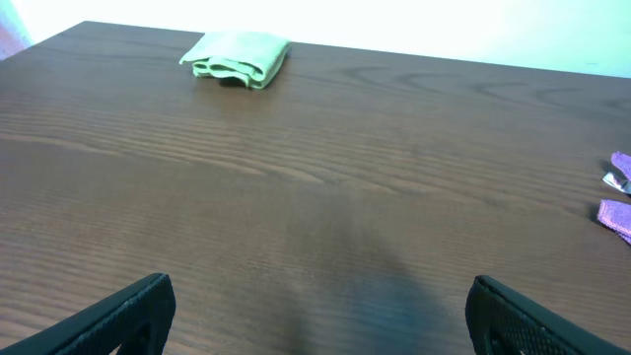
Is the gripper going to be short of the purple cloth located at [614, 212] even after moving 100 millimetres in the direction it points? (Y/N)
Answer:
Y
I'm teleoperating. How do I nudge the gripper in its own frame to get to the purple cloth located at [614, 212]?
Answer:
11.0 inches to the right, 3.5 inches down, 7.3 inches forward
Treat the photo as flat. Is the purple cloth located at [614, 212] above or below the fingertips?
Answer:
above
